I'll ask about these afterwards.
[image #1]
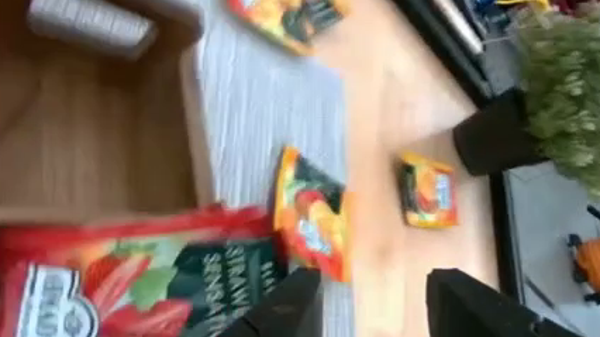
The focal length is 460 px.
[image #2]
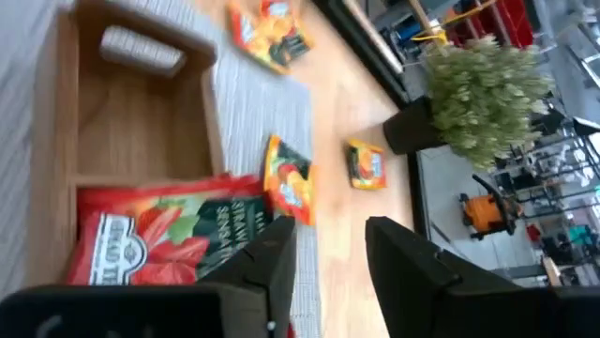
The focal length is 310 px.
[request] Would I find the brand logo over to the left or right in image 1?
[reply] left
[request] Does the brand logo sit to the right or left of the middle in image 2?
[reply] left
